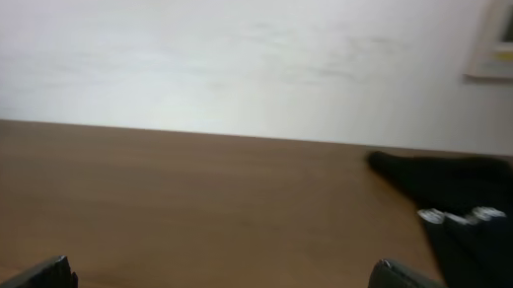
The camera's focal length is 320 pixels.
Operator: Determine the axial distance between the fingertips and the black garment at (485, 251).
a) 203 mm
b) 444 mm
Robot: a) 203 mm
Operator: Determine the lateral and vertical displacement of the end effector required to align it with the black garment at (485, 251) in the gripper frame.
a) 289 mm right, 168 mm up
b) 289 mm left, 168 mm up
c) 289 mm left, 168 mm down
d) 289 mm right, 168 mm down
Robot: d) 289 mm right, 168 mm down
